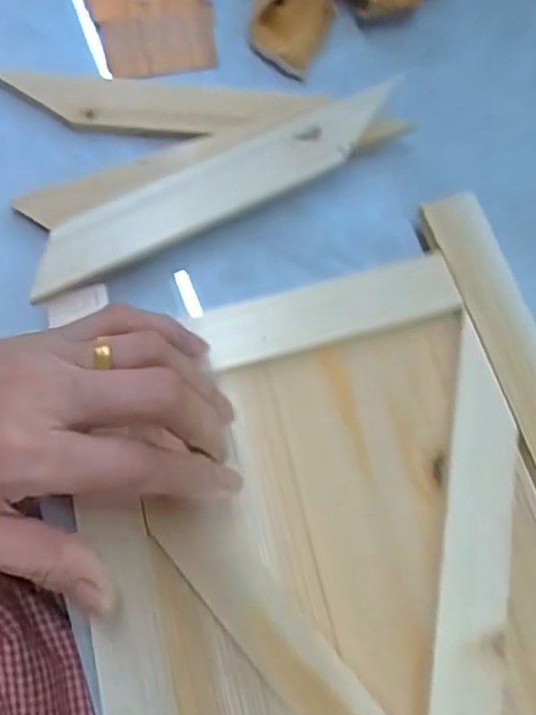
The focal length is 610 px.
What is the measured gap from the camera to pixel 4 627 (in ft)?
0.879

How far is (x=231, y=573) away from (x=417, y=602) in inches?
3.00

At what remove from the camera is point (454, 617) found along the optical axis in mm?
262

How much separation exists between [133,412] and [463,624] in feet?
0.526

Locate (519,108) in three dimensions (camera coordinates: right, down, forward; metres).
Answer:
(0.138, -0.137, 0.340)

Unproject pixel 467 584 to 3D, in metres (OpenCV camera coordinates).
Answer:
(0.080, 0.091, 0.265)

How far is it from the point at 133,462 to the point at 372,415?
4.55 inches

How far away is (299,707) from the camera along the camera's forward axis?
254mm

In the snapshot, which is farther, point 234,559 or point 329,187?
point 329,187

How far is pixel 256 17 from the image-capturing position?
12.36 inches

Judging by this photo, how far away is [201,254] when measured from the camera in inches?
11.27

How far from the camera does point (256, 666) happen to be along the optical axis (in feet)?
0.838

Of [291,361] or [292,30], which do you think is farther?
[292,30]

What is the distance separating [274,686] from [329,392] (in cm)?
11.9

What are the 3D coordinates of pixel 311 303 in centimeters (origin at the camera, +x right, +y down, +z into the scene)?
(1.9, -2.5, 27.9)

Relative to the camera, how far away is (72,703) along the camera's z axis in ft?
0.952

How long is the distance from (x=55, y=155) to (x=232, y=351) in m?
0.140

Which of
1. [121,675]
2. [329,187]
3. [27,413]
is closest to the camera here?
[27,413]

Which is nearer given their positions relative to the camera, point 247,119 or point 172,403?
point 172,403

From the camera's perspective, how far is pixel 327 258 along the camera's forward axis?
30.6cm

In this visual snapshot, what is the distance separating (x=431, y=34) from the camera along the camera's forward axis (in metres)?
0.328

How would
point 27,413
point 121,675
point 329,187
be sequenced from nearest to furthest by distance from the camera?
point 27,413
point 121,675
point 329,187

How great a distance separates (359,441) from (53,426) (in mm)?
135
